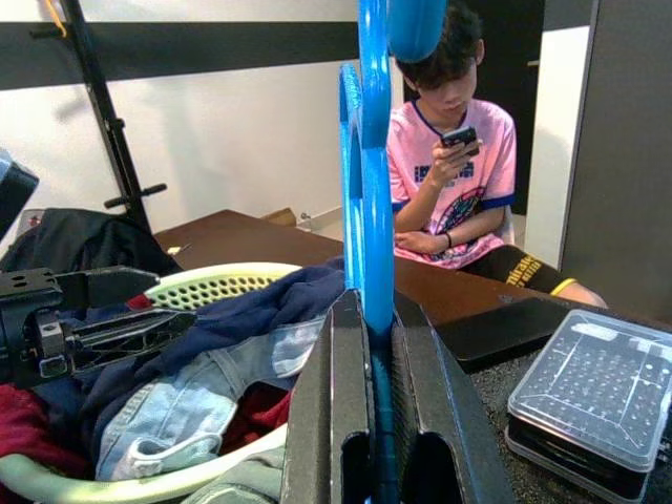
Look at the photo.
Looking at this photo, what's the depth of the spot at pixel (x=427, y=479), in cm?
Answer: Close to 6.8 cm.
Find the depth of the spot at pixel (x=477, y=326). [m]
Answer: Somewhere near 0.446 m.
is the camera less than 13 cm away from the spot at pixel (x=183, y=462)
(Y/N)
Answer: N
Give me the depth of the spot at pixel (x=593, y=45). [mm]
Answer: That's 1366 mm.
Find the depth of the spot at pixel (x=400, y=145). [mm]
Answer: Looks like 1105 mm.
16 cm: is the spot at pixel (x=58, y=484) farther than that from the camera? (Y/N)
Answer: Y
